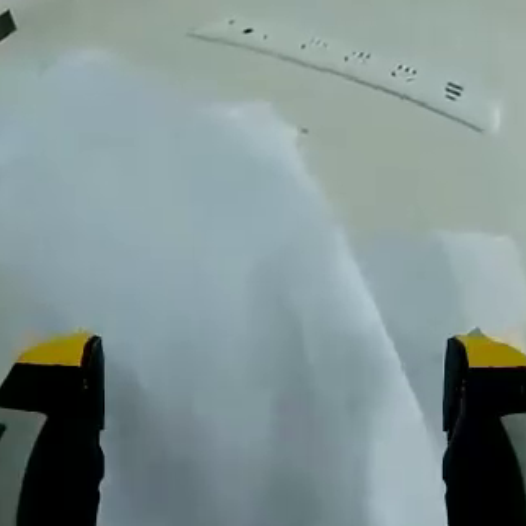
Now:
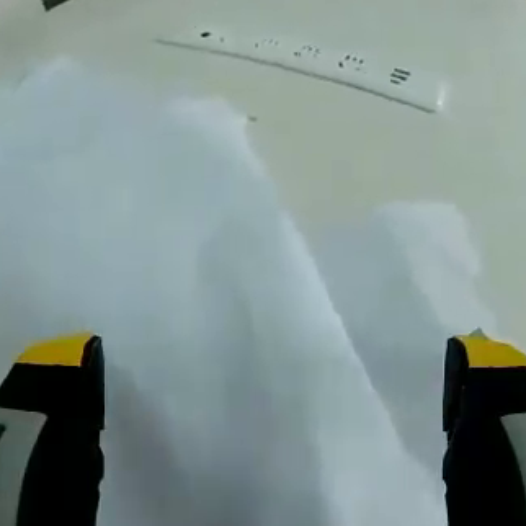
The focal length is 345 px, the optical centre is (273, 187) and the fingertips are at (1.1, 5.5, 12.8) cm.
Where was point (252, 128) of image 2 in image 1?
[303, 140]
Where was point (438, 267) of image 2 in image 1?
[488, 292]
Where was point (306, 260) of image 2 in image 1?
[358, 281]
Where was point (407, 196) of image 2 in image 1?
[459, 218]
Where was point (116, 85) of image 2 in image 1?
[149, 81]
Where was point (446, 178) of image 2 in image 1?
[500, 204]
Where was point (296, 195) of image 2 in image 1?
[347, 209]
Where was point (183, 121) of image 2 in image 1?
[222, 125]
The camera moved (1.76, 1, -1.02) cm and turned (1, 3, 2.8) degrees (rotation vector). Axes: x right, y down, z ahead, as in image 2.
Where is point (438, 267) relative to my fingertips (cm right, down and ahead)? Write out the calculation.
In image 1: (488, 292)
Lens distortion: too large to triangulate
Depth by eye ~ 15.0 cm
Right of the camera ~ 8.0 cm
Down from the camera ~ 3.9 cm
Offset = (right, down, depth) - fingertips = (8.0, 3.9, 15.0) - (1.1, 5.5, 12.8) = (6.9, -1.6, 2.2) cm
Would closing now pinch that exact spot? no
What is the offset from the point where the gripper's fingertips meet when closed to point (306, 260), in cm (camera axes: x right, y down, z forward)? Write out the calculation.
In image 1: (358, 281)
Lens distortion: too large to triangulate
Depth by eye ~ 15.8 cm
Right of the camera = (x - centre x) * depth / focal length = (306 - 273) * 15.8 / 345 = 1.5 cm
Down from the camera = (y - centre y) * depth / focal length = (260 - 187) * 15.8 / 345 = 3.3 cm
Offset = (right, down, depth) - fingertips = (1.5, 3.3, 15.8) - (1.1, 5.5, 12.8) = (0.4, -2.2, 3.0) cm
Would closing now pinch that exact spot? no
